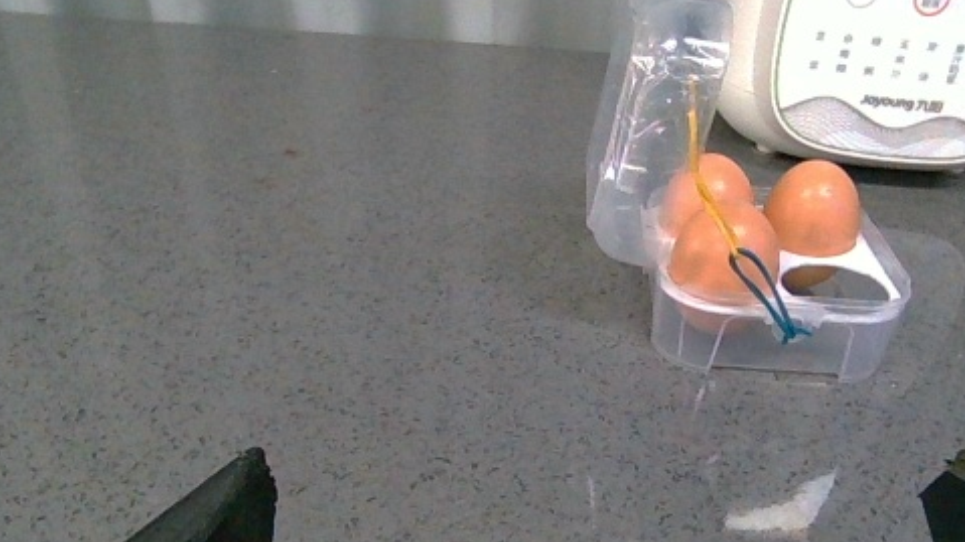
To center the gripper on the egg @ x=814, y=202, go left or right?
Right.
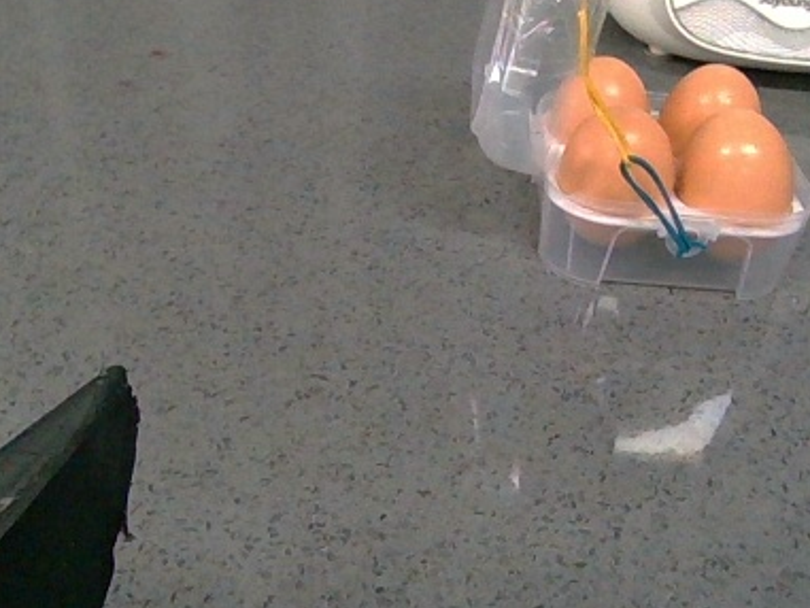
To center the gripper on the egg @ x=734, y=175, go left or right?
Right.
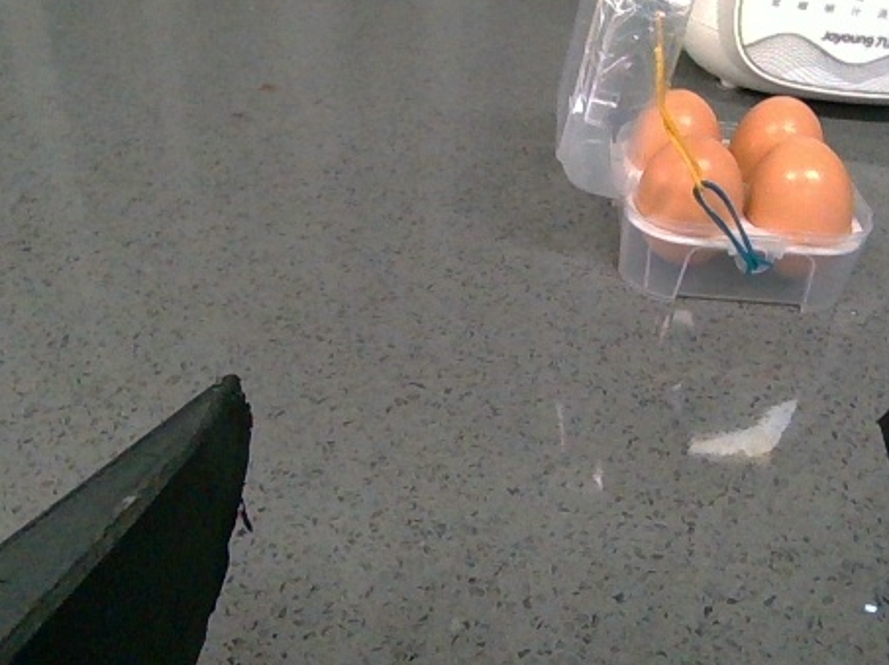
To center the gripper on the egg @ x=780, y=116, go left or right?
Right.
